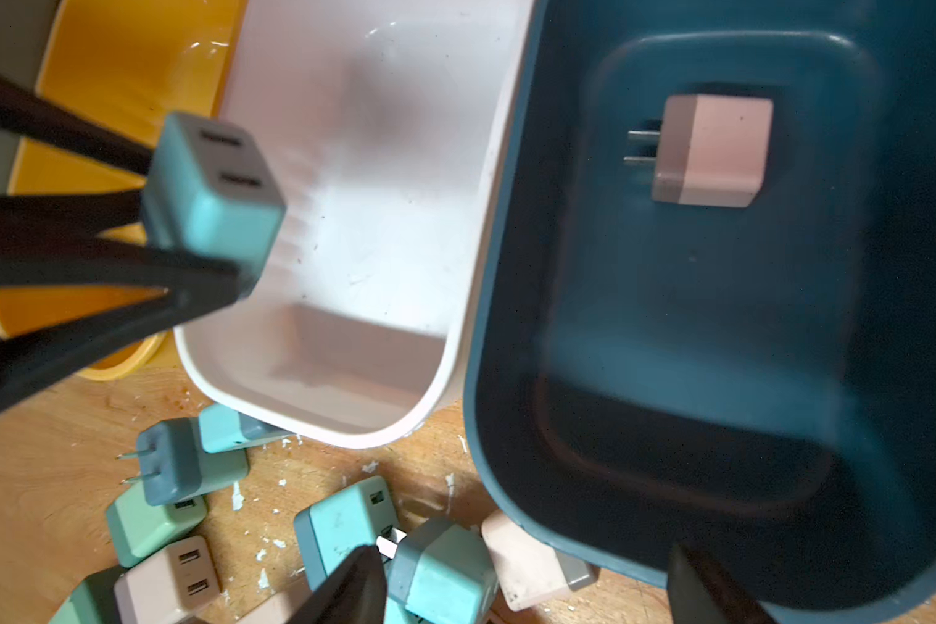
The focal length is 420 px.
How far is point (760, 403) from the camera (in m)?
0.192
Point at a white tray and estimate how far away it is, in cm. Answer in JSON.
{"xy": [372, 79], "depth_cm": 27.5}
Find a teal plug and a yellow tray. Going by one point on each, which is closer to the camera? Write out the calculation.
Teal plug: pixel (211, 197), depth ≈ 12.2 cm
Yellow tray: pixel (145, 28), depth ≈ 30.1 cm
Compare the depths: 12.2 < 30.1
Closer: teal plug
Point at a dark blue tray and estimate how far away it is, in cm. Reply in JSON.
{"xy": [733, 375], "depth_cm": 19.6}
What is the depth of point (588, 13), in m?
0.201
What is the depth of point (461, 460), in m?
0.233
